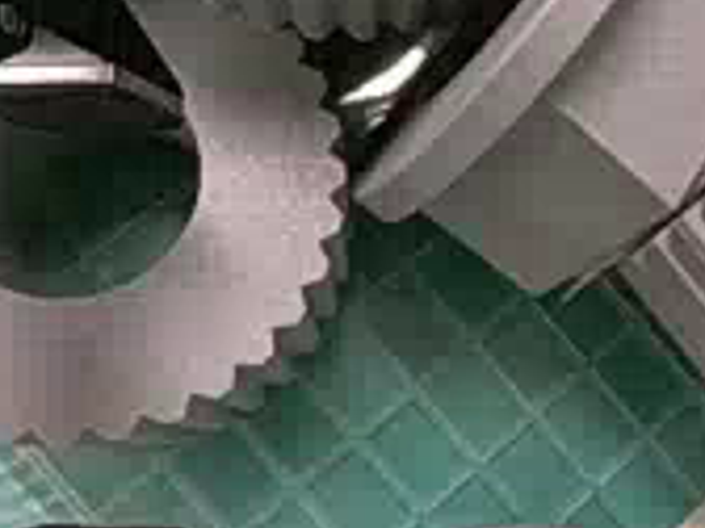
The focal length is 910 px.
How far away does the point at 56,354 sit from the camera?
0.716ft

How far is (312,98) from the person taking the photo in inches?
8.81

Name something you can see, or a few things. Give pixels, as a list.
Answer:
- toothed ring (98,370)

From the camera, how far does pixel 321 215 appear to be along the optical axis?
21.8 cm

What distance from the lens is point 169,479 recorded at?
9.96 inches

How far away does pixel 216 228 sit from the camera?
220mm

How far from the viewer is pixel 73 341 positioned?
0.218 m

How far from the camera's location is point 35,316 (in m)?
0.221

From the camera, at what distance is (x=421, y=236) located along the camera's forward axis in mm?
262
